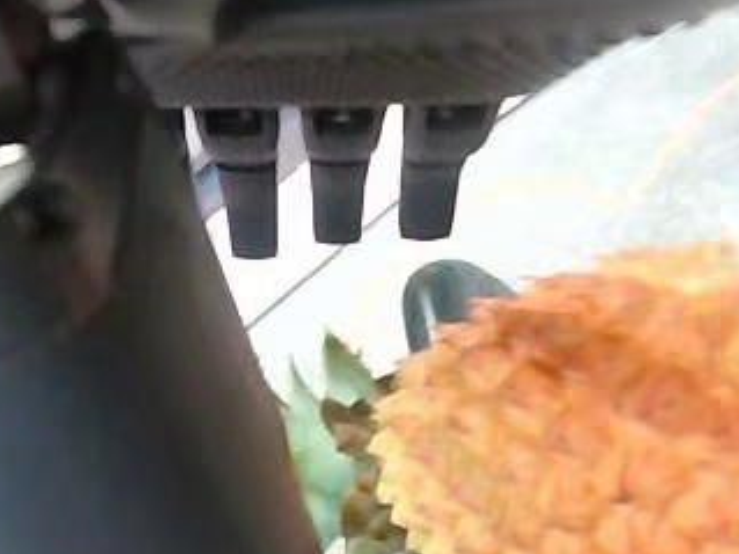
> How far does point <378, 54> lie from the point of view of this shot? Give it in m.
~0.064 metres
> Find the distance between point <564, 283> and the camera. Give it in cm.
~15.5 centimetres
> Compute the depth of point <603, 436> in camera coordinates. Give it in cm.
~14.6 centimetres
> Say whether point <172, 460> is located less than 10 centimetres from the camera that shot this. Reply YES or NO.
YES
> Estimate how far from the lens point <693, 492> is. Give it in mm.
~141 millimetres
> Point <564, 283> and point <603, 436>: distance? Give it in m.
~0.032 metres
